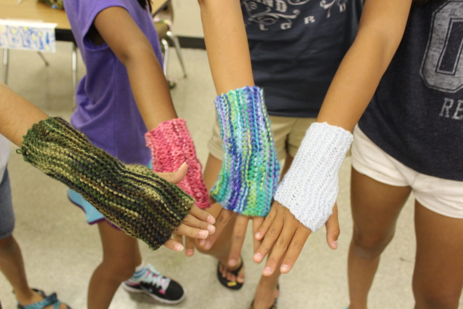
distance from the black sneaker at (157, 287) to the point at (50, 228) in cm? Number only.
55
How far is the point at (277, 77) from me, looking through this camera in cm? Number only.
129
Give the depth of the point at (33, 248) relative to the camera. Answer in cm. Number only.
187
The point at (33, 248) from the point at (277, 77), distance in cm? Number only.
115
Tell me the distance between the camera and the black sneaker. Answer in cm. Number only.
167
